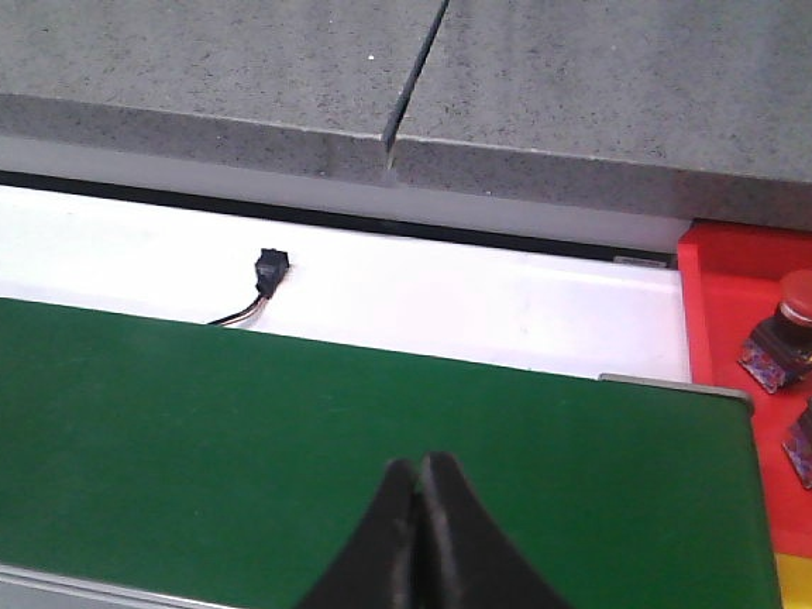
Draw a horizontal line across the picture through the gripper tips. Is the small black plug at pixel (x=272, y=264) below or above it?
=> In the picture, the small black plug at pixel (x=272, y=264) is above the gripper tips.
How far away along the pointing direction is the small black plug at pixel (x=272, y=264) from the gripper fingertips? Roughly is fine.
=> I'd say 0.40 m.
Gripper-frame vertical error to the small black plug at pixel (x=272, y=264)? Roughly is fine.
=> It's 0.07 m down in the gripper's frame.
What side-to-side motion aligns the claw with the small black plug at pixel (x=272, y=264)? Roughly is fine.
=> Approximately 0.11 m to the left.
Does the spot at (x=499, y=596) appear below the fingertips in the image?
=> Yes.
